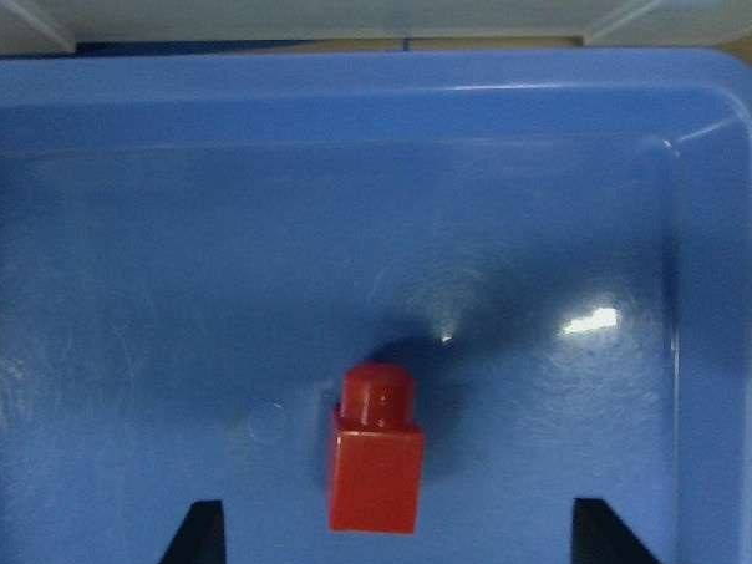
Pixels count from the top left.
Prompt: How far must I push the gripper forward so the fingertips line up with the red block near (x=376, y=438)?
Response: about 0.047 m

